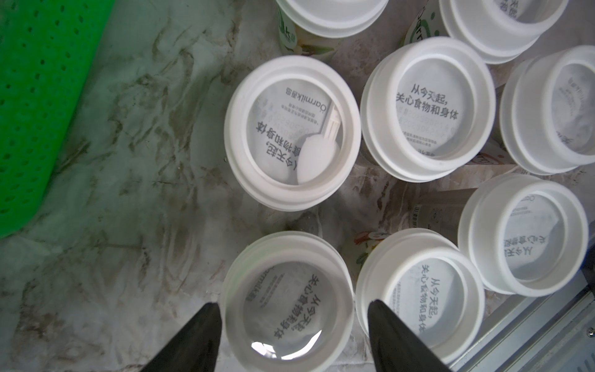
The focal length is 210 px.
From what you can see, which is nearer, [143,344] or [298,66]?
[298,66]

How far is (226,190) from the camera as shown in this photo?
0.562 ft

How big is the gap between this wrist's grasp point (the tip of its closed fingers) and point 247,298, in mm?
25

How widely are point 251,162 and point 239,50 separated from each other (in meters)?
0.120

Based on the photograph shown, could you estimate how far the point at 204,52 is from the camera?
165 mm

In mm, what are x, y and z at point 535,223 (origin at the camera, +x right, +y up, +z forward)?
(152, -17, 130)

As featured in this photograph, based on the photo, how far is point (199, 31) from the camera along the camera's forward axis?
0.538 ft

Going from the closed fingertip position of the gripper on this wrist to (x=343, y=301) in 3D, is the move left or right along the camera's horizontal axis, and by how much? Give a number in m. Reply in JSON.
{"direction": "right", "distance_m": 0.026}

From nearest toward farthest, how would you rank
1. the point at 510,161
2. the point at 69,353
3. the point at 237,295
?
the point at 237,295
the point at 510,161
the point at 69,353

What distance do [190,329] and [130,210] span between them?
0.128 meters

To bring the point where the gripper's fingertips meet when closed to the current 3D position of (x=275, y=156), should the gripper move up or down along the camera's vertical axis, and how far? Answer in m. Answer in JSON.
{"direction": "up", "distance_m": 0.068}

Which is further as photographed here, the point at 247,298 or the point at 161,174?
the point at 161,174

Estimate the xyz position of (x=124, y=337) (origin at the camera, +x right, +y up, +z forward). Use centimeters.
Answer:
(-13.4, -10.6, 16.4)

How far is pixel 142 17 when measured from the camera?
0.516 ft

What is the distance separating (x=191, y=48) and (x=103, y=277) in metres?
0.180

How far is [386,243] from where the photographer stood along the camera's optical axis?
0.124m

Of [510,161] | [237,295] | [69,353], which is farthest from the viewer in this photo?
[69,353]

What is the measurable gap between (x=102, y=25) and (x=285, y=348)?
8.89 inches

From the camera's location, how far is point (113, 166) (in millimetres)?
159

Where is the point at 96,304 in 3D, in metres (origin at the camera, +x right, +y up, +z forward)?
(-0.153, -0.080, 0.160)

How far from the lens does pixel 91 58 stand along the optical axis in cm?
14.3

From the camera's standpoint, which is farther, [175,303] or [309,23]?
[175,303]

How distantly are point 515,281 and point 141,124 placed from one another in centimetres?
26.8

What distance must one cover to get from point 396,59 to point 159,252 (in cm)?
20.4

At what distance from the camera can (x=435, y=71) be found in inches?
4.46

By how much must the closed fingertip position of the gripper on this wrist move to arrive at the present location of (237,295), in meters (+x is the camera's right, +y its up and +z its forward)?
(-0.028, 0.004, 0.006)

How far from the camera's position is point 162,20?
0.160 meters
